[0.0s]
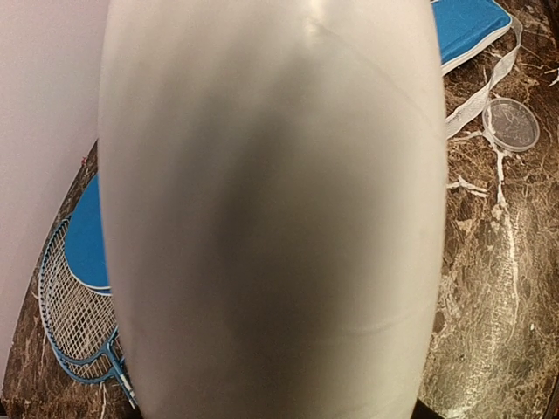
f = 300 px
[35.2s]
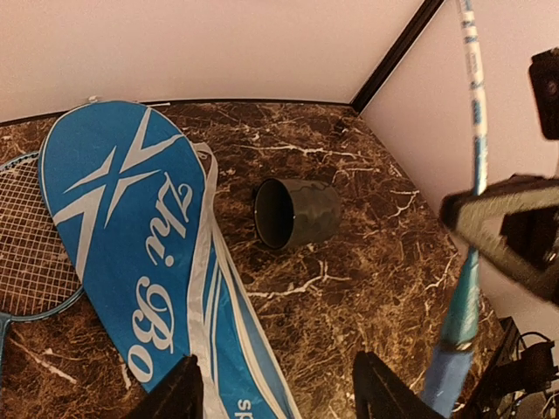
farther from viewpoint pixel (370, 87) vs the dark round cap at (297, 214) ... Pixel (370, 87).
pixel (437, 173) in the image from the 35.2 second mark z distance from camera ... 27 in.
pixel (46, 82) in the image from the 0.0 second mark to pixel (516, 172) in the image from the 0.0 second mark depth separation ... 7 in.
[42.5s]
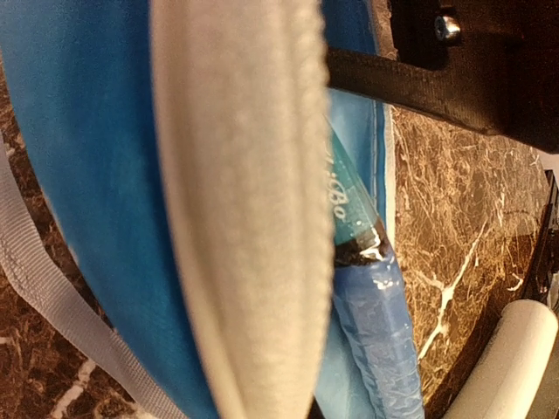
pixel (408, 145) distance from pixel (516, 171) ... 10 in.
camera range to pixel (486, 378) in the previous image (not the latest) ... 16 in.
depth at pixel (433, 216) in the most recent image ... 8 in.
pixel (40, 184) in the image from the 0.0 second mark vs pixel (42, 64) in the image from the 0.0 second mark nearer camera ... Pixel (42, 64) in the image from the 0.0 second mark.
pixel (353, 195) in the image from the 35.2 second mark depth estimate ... 21 in.
